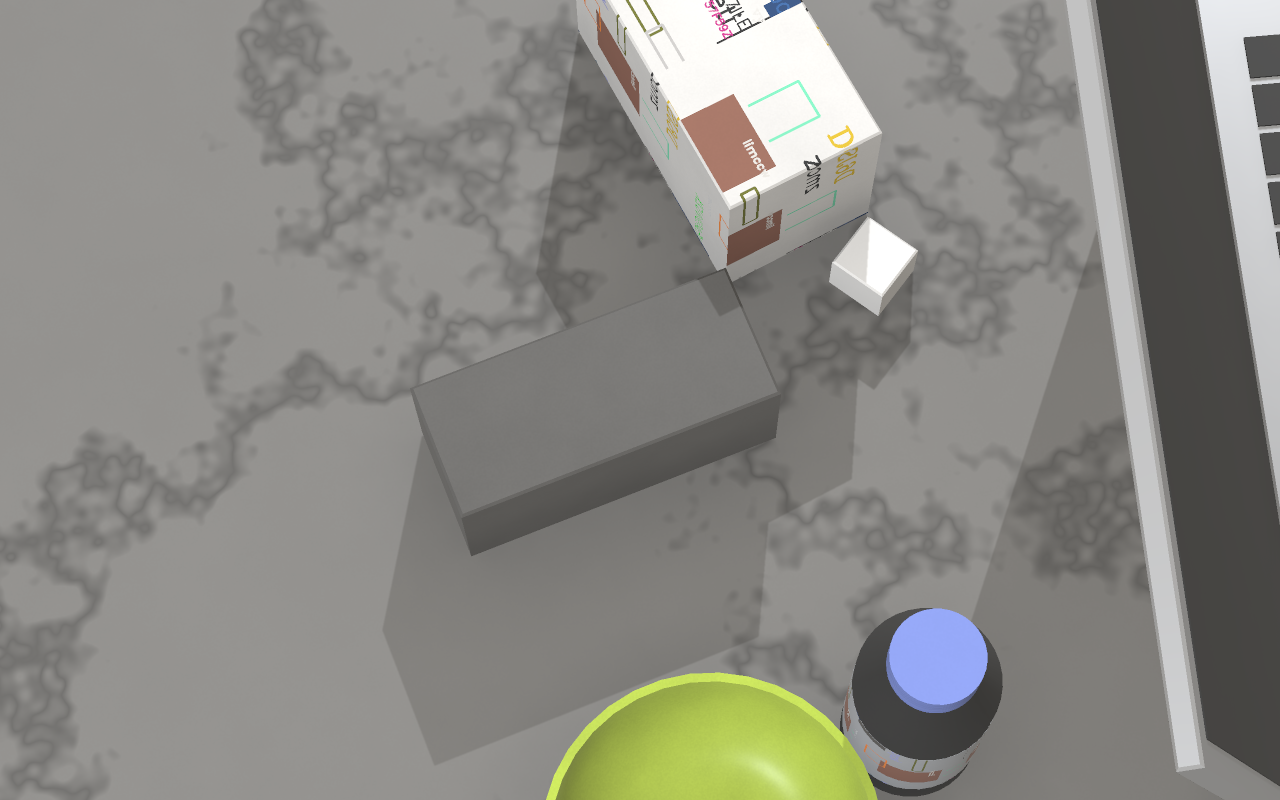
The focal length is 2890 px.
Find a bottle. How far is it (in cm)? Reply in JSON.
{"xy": [921, 700], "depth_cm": 87.8}
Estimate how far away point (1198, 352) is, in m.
0.908
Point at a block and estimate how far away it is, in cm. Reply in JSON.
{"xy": [873, 266], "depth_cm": 101.8}
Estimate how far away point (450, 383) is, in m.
0.974
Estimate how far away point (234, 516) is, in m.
1.015
